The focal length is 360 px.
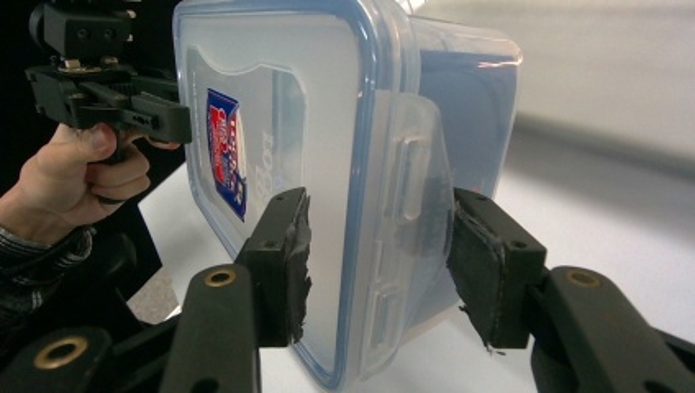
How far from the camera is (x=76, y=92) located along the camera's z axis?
0.221m

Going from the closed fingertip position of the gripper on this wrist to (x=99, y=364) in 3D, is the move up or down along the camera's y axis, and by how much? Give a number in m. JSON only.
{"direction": "down", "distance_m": 0.017}

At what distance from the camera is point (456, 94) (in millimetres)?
97

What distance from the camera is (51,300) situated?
0.344m

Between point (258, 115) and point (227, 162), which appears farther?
point (227, 162)

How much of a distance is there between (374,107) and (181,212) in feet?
1.407

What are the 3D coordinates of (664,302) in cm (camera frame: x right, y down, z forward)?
(15.6, 5.2, 17.4)

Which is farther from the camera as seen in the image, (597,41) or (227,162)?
(597,41)

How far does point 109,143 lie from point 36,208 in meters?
0.099

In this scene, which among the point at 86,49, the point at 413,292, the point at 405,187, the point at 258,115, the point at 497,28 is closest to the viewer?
the point at 405,187

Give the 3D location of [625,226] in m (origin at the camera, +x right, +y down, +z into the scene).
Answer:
(0.159, 0.018, 0.202)

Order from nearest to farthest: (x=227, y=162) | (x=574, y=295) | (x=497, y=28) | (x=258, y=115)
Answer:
(x=574, y=295) → (x=258, y=115) → (x=227, y=162) → (x=497, y=28)

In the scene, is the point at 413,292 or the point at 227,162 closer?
the point at 413,292

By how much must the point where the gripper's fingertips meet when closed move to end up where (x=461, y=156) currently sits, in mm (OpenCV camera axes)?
(28, -19, 2)

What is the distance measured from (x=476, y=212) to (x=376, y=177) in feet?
0.090

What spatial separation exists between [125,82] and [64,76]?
3.6 centimetres

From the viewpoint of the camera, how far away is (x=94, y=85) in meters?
0.237

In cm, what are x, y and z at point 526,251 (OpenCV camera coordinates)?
(3.6, 1.1, 7.1)

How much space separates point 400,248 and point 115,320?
45.9cm

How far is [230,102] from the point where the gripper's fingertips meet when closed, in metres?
0.120

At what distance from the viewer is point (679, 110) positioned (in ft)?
0.698

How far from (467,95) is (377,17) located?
0.128 feet

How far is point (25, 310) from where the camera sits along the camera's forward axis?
0.321 metres

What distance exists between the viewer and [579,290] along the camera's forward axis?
0.211ft

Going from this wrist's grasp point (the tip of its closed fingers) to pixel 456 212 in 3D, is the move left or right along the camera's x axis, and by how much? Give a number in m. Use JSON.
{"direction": "right", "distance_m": 0.021}

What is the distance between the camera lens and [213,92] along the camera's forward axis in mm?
207

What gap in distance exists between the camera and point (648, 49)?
24.9cm
